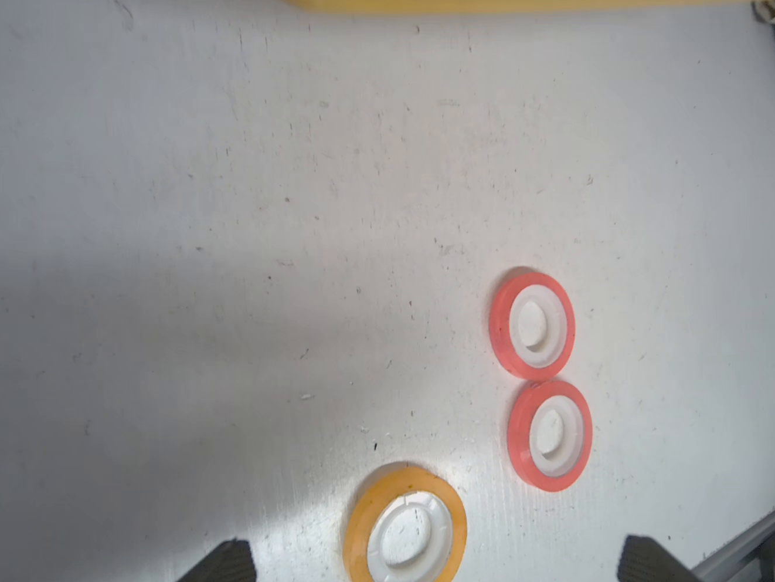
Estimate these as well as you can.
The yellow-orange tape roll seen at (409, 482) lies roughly 8.1 centimeters from the fingertips.
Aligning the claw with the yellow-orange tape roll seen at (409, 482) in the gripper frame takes 0.1 centimeters to the right and 5.2 centimeters down.
